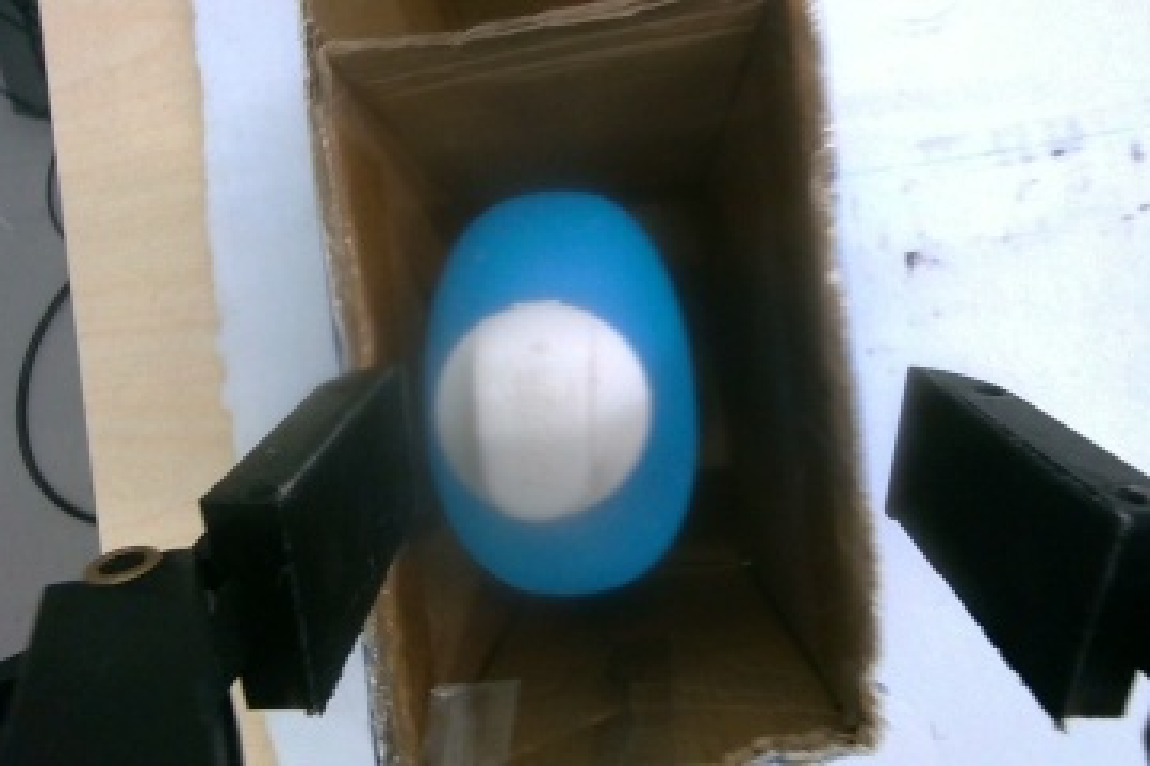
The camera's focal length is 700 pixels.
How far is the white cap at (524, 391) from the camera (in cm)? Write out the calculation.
Actual span ≈ 3.1 cm
Edge pixels: (467, 334), (618, 485)
Apparent span = √((618 − 467)² + (485 − 334)²) = 214 px
Distance = focal length × actual span ÷ apparent span = 700 × 3.1 ÷ 214 = 10.1 cm
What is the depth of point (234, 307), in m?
0.32
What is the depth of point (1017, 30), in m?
0.29
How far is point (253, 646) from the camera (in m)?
0.07
